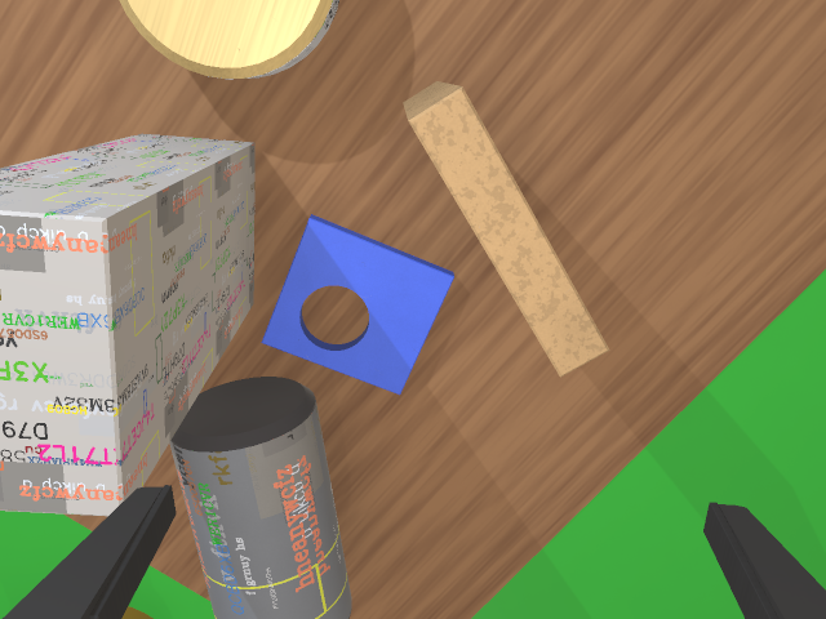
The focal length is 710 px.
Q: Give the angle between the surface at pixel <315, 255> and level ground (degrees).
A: 0 deg
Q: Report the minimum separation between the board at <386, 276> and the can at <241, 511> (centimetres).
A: 1 cm
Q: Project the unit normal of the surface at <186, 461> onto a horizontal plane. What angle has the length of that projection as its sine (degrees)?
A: 38 deg
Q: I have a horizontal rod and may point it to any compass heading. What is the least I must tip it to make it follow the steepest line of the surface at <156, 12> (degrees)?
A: 0 deg
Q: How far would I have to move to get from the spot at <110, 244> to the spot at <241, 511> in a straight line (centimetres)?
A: 17 cm
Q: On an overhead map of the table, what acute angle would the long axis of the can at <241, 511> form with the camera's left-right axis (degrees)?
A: 83 deg
